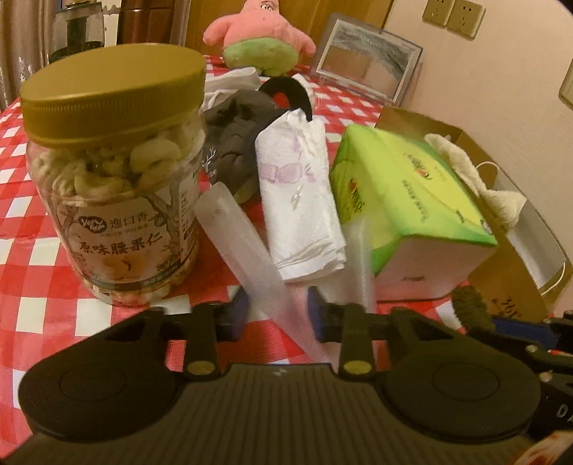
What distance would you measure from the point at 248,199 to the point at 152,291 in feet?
0.345

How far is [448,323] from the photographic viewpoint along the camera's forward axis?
0.183 metres

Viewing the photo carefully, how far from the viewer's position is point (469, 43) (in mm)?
325

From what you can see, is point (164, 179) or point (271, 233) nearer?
point (164, 179)

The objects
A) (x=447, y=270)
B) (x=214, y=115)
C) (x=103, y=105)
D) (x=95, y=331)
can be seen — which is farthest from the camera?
(x=214, y=115)

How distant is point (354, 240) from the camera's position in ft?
0.519

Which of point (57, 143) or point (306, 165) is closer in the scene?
point (57, 143)

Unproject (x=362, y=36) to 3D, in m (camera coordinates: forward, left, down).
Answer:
(0.454, -0.182, -0.416)

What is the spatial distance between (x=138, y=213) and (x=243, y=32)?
0.462m

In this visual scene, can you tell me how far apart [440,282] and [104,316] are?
0.777 feet

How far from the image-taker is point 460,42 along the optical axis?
34.5 cm

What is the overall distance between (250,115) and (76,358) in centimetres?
22.2

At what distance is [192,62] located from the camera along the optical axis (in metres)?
0.096

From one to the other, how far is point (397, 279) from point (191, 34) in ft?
2.112

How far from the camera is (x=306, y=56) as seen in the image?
1.656 feet

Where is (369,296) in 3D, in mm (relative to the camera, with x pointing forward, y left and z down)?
(145, -52, 41)

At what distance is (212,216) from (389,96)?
527 mm

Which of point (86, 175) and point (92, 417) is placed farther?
point (86, 175)

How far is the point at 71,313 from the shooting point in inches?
5.07

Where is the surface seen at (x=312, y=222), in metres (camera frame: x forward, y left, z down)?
(0.171, -0.021, -0.003)

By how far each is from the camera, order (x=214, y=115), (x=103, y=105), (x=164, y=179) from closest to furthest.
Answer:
(x=103, y=105) → (x=164, y=179) → (x=214, y=115)

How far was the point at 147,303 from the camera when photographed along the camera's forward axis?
0.151 m

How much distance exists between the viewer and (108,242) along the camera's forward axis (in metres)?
0.104
